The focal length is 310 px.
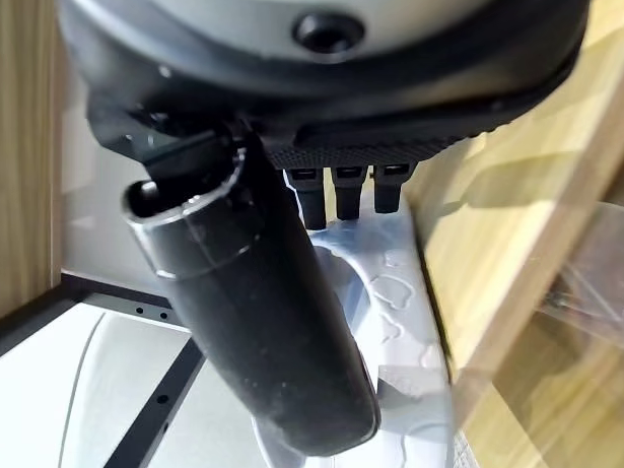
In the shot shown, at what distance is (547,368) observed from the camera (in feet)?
0.85

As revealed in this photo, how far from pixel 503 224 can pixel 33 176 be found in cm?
42.0

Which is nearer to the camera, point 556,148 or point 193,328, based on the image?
point 193,328

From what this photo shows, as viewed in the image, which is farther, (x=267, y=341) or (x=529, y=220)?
(x=529, y=220)

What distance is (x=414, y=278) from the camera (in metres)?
0.14

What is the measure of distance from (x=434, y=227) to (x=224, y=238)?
0.14 m

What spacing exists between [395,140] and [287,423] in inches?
2.73

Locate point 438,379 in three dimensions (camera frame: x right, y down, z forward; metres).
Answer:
(0.047, 0.054, 0.113)

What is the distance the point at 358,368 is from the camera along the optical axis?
7.5cm

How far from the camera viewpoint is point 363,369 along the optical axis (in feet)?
0.26

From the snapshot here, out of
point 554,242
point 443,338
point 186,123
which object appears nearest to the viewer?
point 186,123

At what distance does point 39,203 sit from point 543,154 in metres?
0.45

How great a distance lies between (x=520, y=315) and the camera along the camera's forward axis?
111 mm

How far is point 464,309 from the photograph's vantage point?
0.13 meters

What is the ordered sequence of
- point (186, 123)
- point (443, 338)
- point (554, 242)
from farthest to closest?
1. point (443, 338)
2. point (554, 242)
3. point (186, 123)

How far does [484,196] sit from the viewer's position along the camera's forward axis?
134 millimetres

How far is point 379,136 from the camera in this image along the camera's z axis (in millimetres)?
63

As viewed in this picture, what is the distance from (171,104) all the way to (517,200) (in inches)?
4.67

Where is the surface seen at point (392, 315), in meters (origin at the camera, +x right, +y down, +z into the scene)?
(0.033, 0.033, 0.125)

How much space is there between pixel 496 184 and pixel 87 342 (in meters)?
0.75

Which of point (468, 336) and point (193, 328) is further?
point (468, 336)

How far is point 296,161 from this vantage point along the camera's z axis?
0.08 m

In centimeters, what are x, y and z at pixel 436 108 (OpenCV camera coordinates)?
(2.1, -2.1, 5.3)
